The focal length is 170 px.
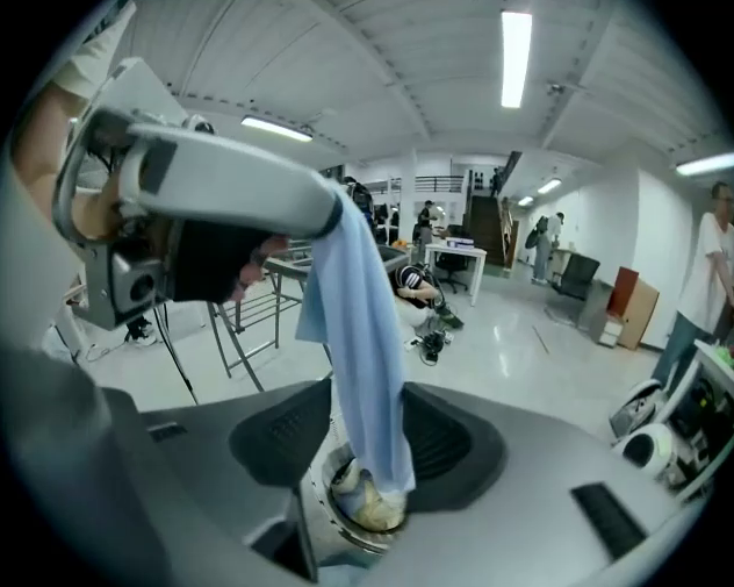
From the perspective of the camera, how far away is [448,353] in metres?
1.30

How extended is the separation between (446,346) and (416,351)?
293mm

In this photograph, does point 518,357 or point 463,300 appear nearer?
point 518,357

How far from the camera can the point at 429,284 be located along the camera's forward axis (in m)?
1.38

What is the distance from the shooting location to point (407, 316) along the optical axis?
4.536 feet

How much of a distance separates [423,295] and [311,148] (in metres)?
4.27

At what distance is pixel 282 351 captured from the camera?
1.31 meters

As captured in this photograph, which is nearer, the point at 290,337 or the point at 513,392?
the point at 513,392

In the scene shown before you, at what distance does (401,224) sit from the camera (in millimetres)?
3427

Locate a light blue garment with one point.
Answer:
(365, 334)

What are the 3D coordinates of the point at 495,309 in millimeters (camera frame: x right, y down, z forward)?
(1817, 223, 2137)

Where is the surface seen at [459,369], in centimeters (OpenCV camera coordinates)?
(67.8, 55.4, 113.2)

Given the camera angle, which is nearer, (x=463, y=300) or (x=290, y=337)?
(x=290, y=337)

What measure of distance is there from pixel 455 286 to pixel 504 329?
1483mm

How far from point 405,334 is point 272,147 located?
4627mm

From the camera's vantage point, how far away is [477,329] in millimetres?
1656

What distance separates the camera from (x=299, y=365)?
1.17 metres

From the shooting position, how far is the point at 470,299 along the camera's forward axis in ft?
8.16
